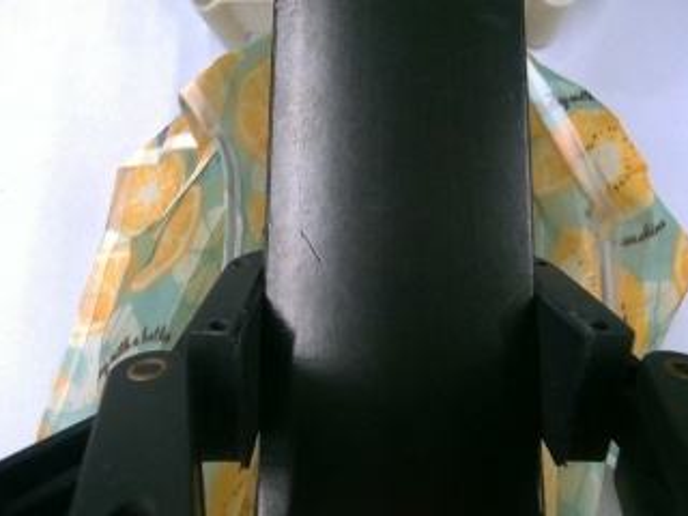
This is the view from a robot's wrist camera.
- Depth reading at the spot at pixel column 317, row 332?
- approx. 8.4 cm
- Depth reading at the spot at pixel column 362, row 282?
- approx. 8.4 cm
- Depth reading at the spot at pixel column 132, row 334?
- approx. 17.1 cm
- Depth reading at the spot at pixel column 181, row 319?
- approx. 16.9 cm
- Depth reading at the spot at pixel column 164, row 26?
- approx. 26.3 cm
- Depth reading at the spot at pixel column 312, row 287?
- approx. 8.5 cm
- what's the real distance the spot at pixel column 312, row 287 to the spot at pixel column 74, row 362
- approx. 18.9 cm
